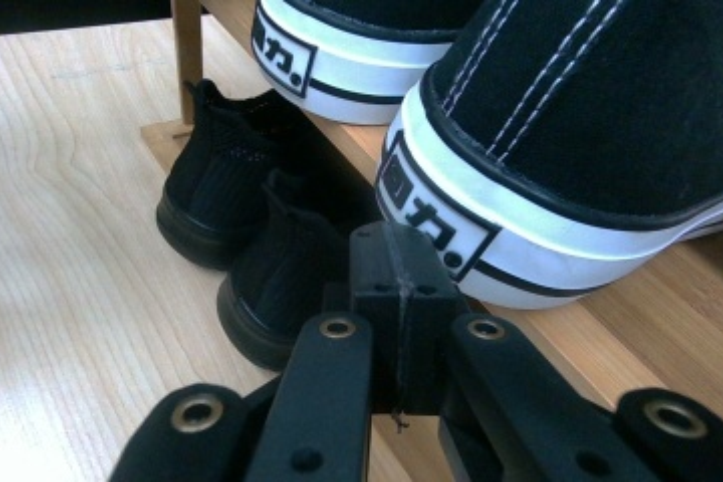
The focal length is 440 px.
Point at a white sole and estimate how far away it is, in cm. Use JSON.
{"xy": [344, 75], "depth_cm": 13.6}
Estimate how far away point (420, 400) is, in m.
0.08
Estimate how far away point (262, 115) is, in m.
0.29
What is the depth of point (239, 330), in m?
0.26
